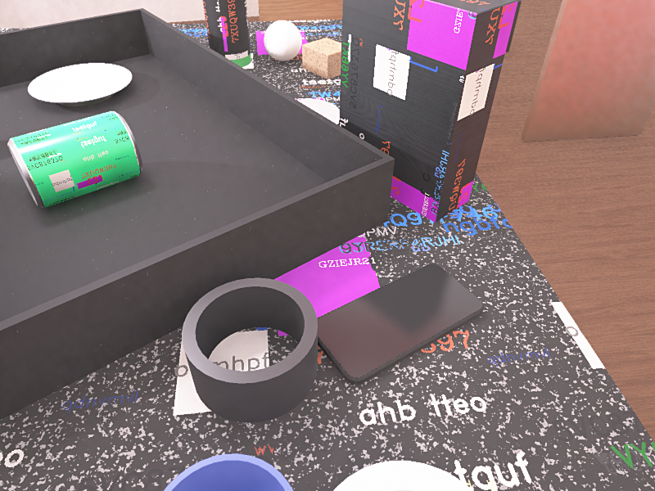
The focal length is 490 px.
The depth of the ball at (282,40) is 80.2 centimeters.
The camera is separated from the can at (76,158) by 49.0 centimeters.
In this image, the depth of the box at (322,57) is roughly 77.5 centimeters.
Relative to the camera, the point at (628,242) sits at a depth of 175.9 centimeters.
